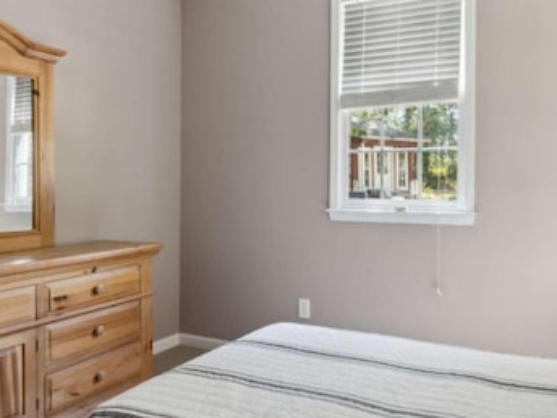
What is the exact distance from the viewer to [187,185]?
12.7 ft

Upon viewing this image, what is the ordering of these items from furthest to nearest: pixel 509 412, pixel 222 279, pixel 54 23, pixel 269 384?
pixel 222 279 > pixel 54 23 > pixel 269 384 > pixel 509 412

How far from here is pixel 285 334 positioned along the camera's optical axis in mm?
1960

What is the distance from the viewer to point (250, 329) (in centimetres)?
360

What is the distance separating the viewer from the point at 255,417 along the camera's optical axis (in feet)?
4.33

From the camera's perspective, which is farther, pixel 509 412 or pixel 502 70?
pixel 502 70

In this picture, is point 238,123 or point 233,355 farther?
point 238,123

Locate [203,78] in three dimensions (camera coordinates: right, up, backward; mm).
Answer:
(-518, 942, -3747)

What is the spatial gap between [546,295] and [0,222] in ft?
9.32

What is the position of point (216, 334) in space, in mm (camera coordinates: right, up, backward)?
(-417, -889, -3769)

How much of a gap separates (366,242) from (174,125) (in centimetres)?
169

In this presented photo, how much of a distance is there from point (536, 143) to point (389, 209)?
952 millimetres

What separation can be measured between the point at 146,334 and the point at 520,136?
2.32 meters

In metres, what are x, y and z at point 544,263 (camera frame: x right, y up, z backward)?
(1.43, -0.30, -2.53)

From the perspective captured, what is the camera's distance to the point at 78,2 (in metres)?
3.21

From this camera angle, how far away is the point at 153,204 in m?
3.72

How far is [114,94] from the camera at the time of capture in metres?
3.43

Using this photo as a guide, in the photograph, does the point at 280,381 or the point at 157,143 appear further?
the point at 157,143

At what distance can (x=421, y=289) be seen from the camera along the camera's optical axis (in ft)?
9.59

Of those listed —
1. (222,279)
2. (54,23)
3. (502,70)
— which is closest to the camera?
(502,70)

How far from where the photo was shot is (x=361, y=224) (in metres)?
3.11

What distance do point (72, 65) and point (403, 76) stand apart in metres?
1.96

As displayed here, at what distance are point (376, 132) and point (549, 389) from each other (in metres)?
2.04
